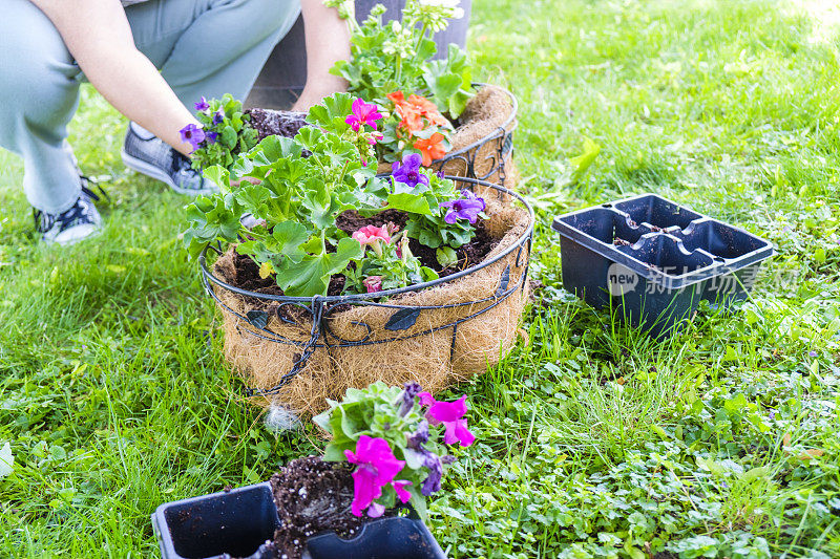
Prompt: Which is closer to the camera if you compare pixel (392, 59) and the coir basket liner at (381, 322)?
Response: The coir basket liner at (381, 322)

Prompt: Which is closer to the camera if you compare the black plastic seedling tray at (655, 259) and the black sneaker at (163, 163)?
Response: The black plastic seedling tray

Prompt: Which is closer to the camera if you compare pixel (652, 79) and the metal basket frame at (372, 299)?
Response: The metal basket frame at (372, 299)

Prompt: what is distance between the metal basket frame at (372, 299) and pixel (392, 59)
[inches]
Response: 17.6 in

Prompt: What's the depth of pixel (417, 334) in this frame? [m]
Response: 1.093 m

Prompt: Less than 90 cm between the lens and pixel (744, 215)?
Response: No

